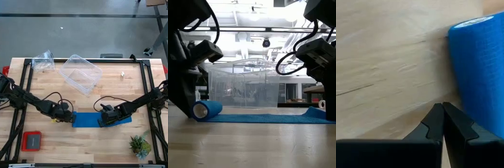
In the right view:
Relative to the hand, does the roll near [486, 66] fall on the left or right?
right
